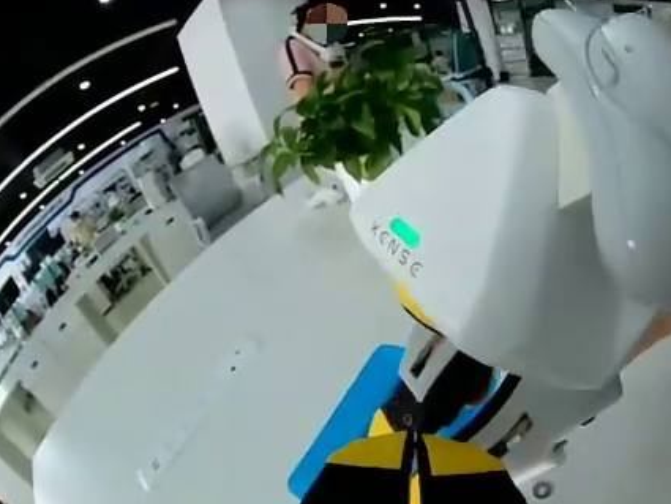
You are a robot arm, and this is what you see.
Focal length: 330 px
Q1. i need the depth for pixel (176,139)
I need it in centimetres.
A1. 464 centimetres

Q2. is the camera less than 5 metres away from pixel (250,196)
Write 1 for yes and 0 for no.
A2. 1

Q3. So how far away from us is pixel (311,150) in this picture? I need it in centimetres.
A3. 64 centimetres

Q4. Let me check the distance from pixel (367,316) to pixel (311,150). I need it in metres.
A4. 0.35 metres

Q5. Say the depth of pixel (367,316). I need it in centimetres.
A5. 44 centimetres

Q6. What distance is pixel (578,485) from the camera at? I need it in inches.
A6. 6 inches

